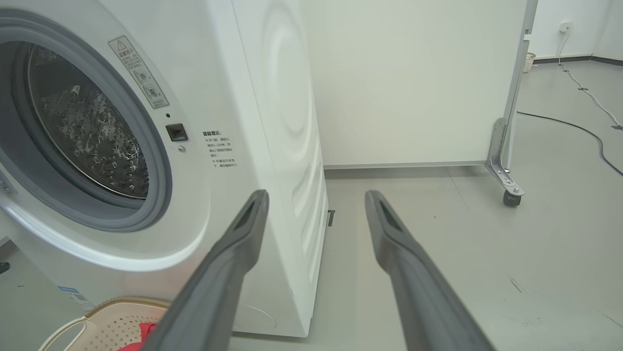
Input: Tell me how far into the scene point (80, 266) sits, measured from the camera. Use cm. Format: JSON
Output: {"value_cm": 41.6}
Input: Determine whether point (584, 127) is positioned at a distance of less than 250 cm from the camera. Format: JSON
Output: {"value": true}
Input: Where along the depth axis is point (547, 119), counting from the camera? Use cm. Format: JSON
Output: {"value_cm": 113.7}
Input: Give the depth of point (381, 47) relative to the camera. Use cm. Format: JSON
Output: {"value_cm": 65.8}
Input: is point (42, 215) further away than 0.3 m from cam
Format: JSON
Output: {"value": true}
